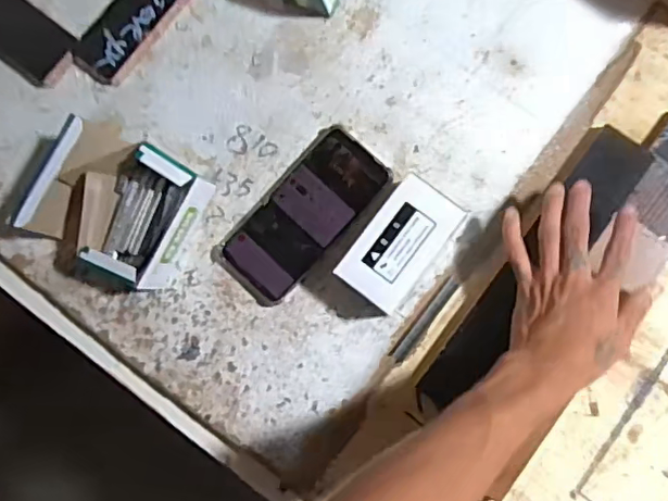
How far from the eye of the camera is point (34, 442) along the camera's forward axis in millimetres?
1480

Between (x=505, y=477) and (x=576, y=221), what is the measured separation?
8.96 inches

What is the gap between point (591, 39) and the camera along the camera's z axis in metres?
0.547

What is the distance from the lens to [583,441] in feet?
1.731

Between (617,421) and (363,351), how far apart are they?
23.4cm

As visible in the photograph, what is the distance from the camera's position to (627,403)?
0.523 metres

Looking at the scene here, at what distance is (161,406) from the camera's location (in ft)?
2.032

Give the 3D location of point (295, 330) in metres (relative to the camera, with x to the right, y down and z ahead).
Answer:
(-0.030, 0.072, 0.578)

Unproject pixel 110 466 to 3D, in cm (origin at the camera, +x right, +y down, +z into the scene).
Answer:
(-51.9, 51.1, 160.1)

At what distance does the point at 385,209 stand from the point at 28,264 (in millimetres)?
357

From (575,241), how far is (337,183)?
221 millimetres

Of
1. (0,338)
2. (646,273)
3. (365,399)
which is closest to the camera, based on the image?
(646,273)

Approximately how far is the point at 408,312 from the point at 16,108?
0.436 meters

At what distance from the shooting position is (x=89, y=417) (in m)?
1.542

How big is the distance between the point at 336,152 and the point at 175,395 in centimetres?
26.6

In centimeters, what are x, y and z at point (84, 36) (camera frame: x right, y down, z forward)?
(-24.4, -21.6, 64.0)

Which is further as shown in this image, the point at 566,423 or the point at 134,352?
the point at 134,352

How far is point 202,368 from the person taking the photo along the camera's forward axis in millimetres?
594

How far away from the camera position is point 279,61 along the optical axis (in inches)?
23.78

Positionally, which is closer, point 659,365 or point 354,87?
point 659,365

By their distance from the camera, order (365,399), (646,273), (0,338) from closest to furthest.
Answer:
(646,273), (365,399), (0,338)

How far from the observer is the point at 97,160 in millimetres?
619
